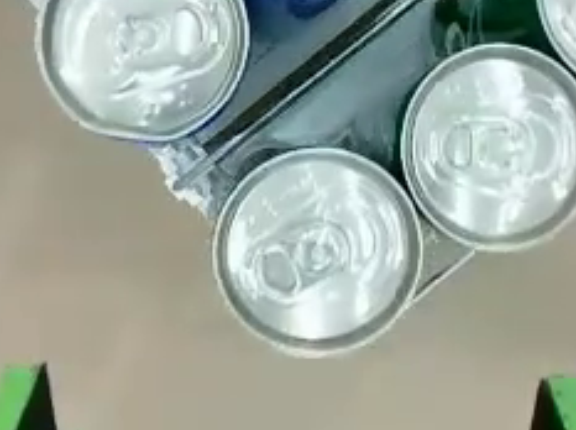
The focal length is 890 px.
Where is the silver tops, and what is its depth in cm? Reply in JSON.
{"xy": [315, 245], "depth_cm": 21.6}
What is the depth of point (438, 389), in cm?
36.3
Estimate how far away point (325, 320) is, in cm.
21.8
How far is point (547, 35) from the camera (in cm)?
21.7
